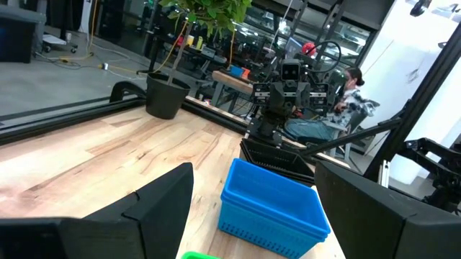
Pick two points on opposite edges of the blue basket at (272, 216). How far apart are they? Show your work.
Real span ≈ 14.2 cm
Edges: (223, 191), (327, 234)
Span in pixels = √((327 - 223)² + (234 - 191)²) = 113 px
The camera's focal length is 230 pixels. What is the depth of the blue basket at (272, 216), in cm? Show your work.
Distance from the camera = focal length · real span / span in pixels = 230 · 14.2 / 113 = 28.9 cm
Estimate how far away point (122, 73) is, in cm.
380.0
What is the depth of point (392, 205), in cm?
6.4
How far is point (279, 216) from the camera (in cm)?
29.5
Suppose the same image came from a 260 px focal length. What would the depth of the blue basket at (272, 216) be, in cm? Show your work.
Distance from the camera = focal length · real span / span in pixels = 260 · 14.2 / 113 = 32.7 cm
